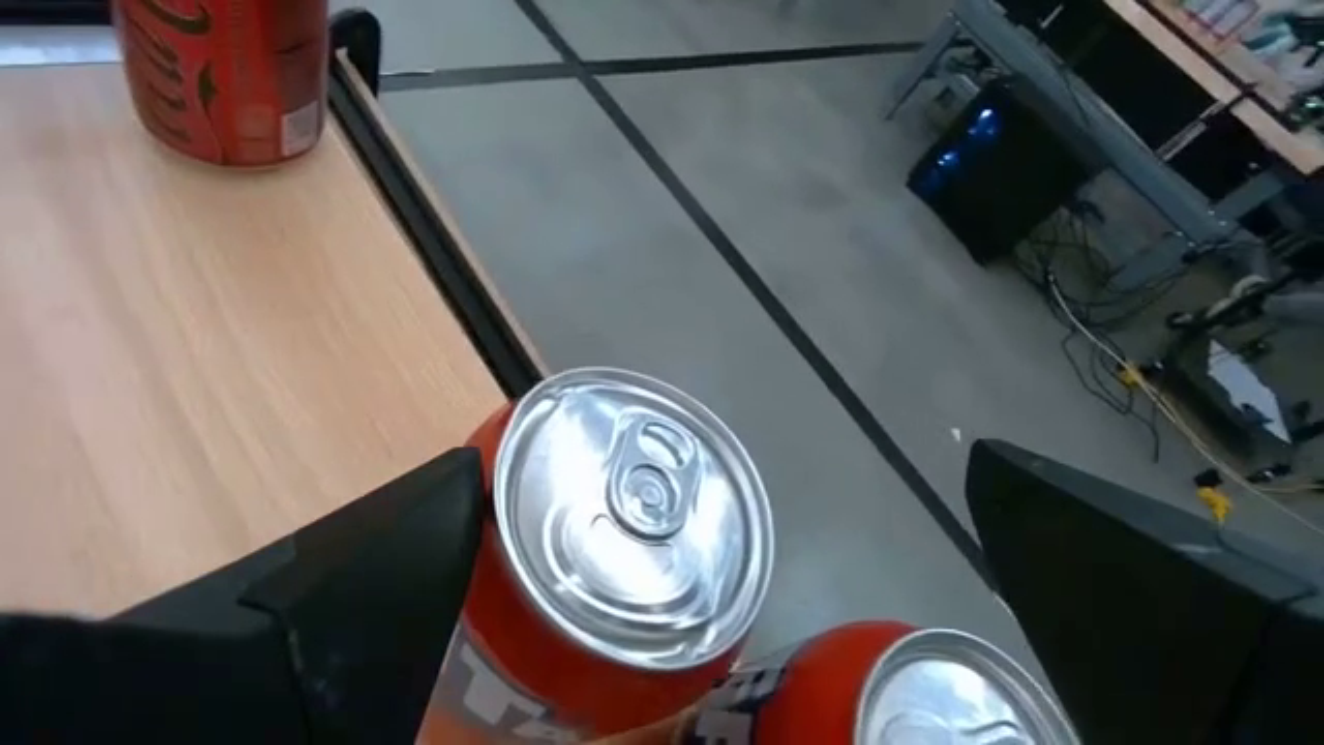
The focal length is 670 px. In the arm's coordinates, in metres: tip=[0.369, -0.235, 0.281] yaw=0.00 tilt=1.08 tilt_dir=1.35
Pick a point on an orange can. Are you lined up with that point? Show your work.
Orange can: pixel (623, 520)
Spot straight below the gripper: (697, 514)
Error right in the picture: about -0.014 m
Error up in the picture: about -0.004 m
Picture right, in the arm's axes = (cos(yaw), sin(yaw)) = (cos(0.00), sin(0.00)) = (1.000, 0.000)
Picture up, in the arm's axes = (-sin(yaw), cos(yaw)) = (0.000, 1.000)
Move = error right * picture right + error up * picture up = -0.014 * (1.000, 0.000) + (-0.004) * (0.000, 1.000) = (-0.014, -0.004) m
Target = tip + move = (0.369, -0.235) + (-0.014, -0.004) = (0.355, -0.239) m
Distance to move = sqrt((-0.014)^2 + (-0.004)^2) = 0.015 m
Lined up (within 0.02 m)? 0.015 < 0.02, so yes
